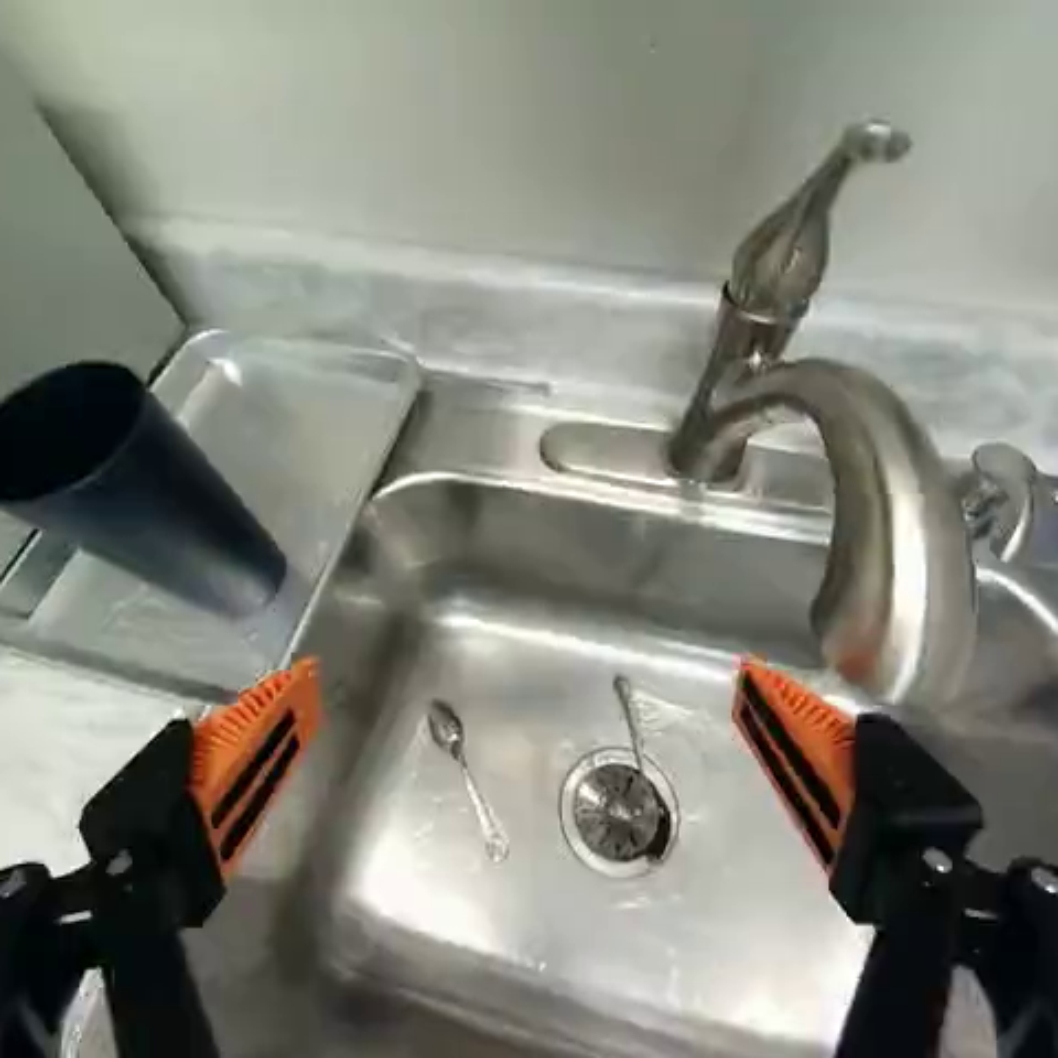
Quick one: is the drain @ x=618, y=810 under 2 inches wide? True or false? Answer: false
Distance of the drain @ x=618, y=810 from the lens? Roughly is fine. Answer: It's 20 inches away.
